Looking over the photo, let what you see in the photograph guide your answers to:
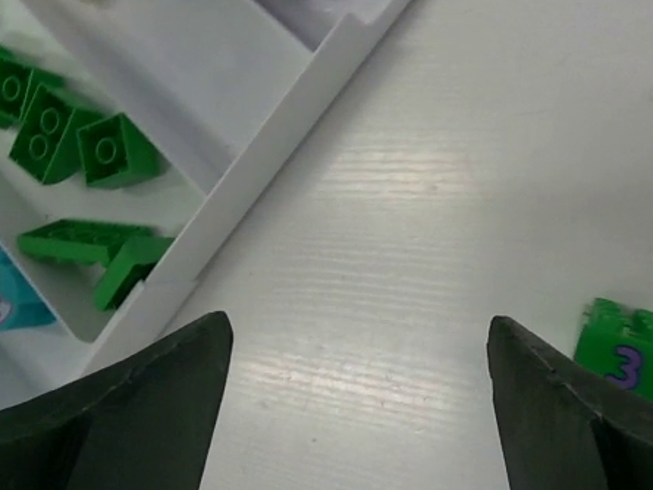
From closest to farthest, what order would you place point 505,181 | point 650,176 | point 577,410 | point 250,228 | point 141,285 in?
point 577,410 → point 650,176 → point 505,181 → point 141,285 → point 250,228

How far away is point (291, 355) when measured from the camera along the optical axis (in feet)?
0.96

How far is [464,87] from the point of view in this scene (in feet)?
0.84

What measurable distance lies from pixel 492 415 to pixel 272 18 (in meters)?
0.21

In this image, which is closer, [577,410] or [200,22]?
[577,410]

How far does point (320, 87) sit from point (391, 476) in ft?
0.60

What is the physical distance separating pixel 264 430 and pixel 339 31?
19.6cm

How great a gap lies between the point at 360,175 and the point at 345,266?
44mm

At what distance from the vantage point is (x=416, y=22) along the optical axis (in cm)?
26.5

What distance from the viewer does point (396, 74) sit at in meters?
0.27

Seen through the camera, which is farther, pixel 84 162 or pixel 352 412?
pixel 84 162

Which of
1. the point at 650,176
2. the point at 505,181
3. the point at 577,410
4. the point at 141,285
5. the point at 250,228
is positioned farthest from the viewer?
the point at 250,228

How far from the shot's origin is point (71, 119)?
1.034 feet

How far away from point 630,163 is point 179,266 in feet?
0.69

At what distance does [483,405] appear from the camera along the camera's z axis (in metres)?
0.25

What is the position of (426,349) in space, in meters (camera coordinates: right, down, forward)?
(0.046, 0.048, 0.262)

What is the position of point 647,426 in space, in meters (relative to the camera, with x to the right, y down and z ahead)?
(0.044, 0.025, 0.075)

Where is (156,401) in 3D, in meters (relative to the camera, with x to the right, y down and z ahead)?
(-0.031, 0.029, 0.108)

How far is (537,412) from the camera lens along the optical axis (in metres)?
0.10

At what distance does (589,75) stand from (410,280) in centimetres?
11.7

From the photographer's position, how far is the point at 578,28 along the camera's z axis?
235 mm

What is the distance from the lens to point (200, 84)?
0.31 m

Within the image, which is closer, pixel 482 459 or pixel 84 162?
pixel 482 459
